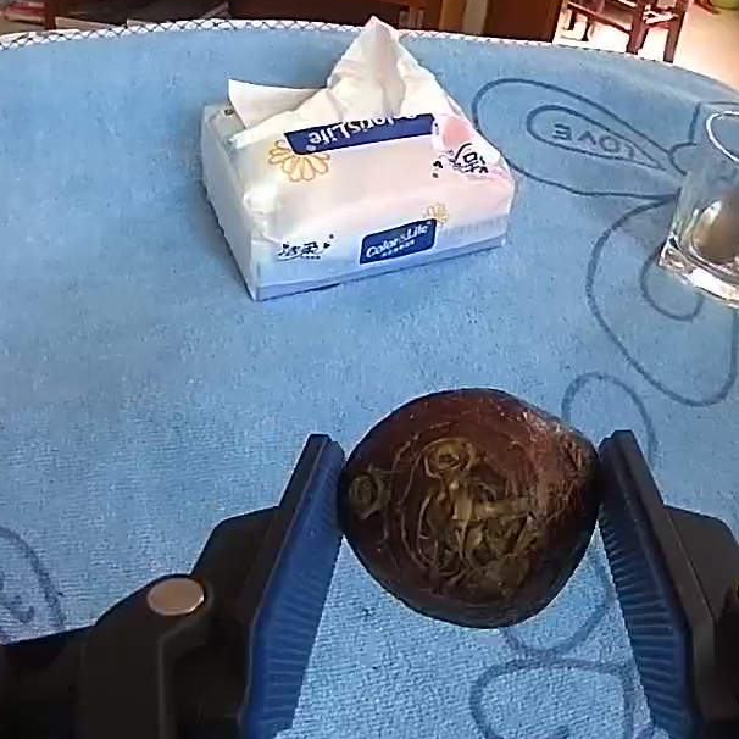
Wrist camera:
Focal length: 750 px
Sliding a ruler held flat across the picture from its top edge downward, which of the tissue pack or the dark brown round fruit at pixel 473,506 does the ruler reach first? the tissue pack
If this photo were rotated a quarter turn counterclockwise, would the dark brown round fruit at pixel 473,506 end up below or above the tissue pack? above
With zero at the image's left edge, would a horizontal ruler reading at the tissue pack exceed one at the dark brown round fruit at pixel 473,506? no
